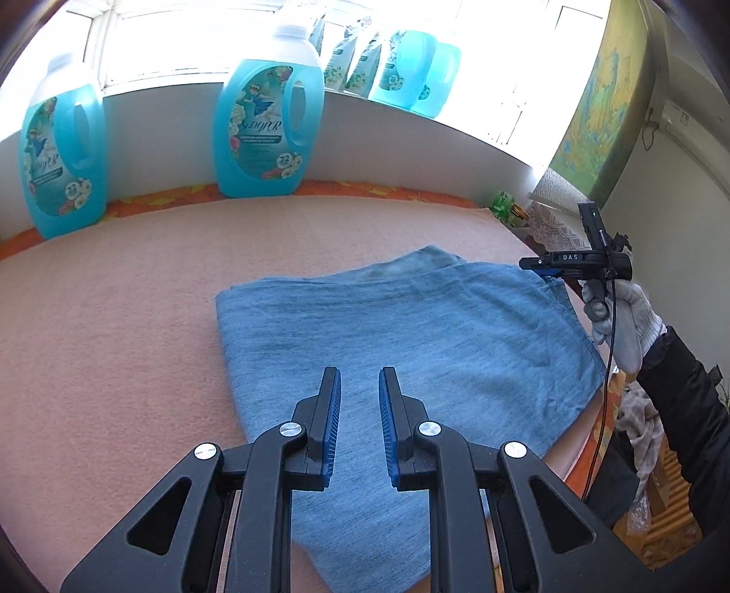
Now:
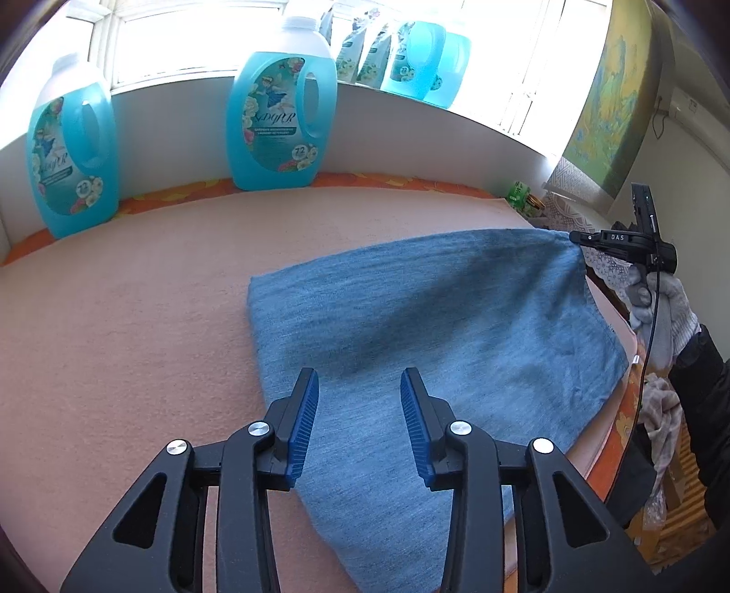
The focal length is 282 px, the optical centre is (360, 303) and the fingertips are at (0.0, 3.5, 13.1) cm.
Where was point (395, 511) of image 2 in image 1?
[361, 517]
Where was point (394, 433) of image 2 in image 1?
[359, 444]
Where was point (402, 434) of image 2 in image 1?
[368, 444]
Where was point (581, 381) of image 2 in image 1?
[556, 391]
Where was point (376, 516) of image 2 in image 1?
[343, 521]
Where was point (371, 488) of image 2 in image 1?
[337, 495]
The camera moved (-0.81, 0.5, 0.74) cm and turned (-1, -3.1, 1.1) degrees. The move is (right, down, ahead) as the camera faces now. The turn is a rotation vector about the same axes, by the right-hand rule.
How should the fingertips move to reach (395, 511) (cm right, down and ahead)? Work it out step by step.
In image 1: (361, 517)
Lens distortion: too large to triangulate
Depth ~ 12.7 cm
Right of the camera ~ 2.0 cm
Down from the camera ~ 11.8 cm
Offset = (right, down, depth) - fingertips = (2.0, 11.8, 12.7) - (0.0, 3.5, 13.1) = (2.0, 8.3, -0.4) cm
Between the fingers? no
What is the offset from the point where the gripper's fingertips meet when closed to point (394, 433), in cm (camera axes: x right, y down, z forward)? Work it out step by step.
In image 1: (359, 444)
Lens distortion: too large to triangulate
Depth ~ 16.6 cm
Right of the camera ~ 2.2 cm
Down from the camera ~ 8.3 cm
Offset = (right, down, depth) - fingertips = (2.2, 8.3, 16.6) - (0.0, 3.5, 13.1) = (2.2, 4.8, 3.5) cm
Between the fingers? no
